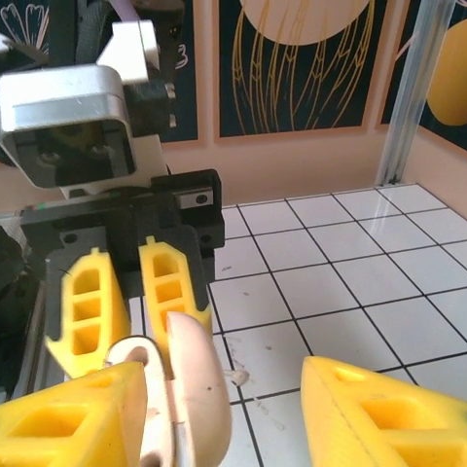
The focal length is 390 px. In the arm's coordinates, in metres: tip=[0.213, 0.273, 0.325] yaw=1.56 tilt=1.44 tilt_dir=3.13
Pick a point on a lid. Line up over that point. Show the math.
Lid: pixel (199, 389)
Going straight down, the gripper lands at: (219, 432)
Error right in the picture ≈ -0.006 m
Error up in the picture ≈ 0.010 m
Picture right, in the arm's axes = (cos(yaw), sin(yaw)) = (cos(1.56), sin(1.56)) = (0.011, 1.000)
Picture up, in the arm's axes = (-sin(yaw), cos(yaw)) = (-1.000, 0.011)
Move = error right · picture right + error up · picture up = -0.006 · (0.011, 1.000) + 0.010 · (-1.000, 0.011) = (-0.010, -0.006) m
Goal = tip + move = (0.213, 0.273) + (-0.010, -0.006) = (0.203, 0.267) m
Length of the move = √((-0.010)² + (-0.006)²) = 0.012 m
Lined up before the move (within 0.02 m)? 0.012 < 0.02, so yes
